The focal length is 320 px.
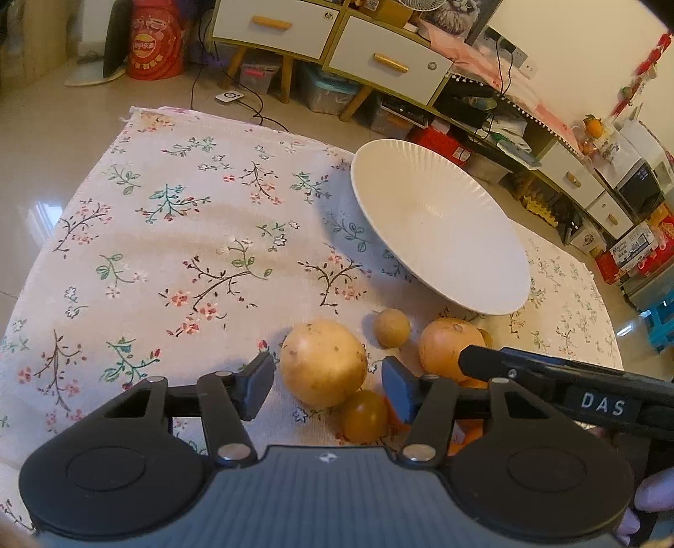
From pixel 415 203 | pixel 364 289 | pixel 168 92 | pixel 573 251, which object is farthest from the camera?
pixel 573 251

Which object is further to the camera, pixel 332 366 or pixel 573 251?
pixel 573 251

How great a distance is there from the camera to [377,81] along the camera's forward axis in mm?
855

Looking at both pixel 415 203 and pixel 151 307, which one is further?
pixel 415 203

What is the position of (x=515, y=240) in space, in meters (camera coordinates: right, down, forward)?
(0.212, -0.054, 0.305)

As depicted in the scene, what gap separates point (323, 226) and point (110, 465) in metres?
0.23

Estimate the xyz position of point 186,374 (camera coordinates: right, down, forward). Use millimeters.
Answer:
(-81, 50, 163)

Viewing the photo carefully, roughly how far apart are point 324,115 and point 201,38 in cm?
57.7

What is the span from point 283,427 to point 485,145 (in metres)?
1.23

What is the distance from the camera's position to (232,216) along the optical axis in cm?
22.4

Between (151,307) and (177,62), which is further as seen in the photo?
(177,62)

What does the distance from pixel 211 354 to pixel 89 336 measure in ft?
0.26

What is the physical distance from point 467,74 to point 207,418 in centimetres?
113.7

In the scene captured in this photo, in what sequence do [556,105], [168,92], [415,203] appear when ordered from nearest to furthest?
[415,203]
[168,92]
[556,105]

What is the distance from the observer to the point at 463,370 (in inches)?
5.77

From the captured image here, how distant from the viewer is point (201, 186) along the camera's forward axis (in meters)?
0.23

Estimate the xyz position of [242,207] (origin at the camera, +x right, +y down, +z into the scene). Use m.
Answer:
(-0.065, -0.062, 0.229)

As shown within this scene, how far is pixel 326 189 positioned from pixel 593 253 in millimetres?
1963

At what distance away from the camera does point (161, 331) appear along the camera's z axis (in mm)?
169

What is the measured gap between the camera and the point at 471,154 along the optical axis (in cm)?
109.7

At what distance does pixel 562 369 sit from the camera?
0.10m

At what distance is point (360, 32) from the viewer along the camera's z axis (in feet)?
2.33

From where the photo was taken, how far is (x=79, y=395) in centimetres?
12.9
